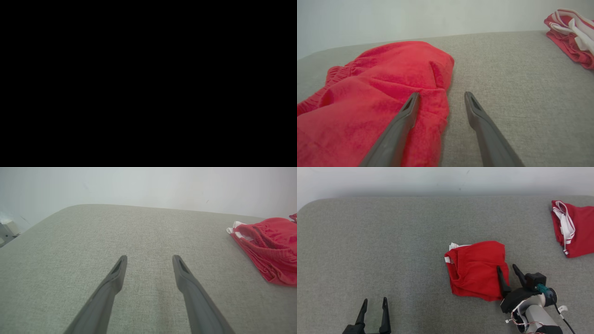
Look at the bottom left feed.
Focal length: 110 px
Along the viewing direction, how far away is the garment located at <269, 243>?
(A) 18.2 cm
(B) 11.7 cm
A

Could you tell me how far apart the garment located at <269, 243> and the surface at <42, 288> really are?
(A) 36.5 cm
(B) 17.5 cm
A

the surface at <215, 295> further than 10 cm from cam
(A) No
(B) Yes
B

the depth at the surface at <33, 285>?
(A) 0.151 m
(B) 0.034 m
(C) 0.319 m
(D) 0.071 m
A

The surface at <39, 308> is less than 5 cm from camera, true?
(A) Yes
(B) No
B

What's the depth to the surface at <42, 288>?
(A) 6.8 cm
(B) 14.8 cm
B

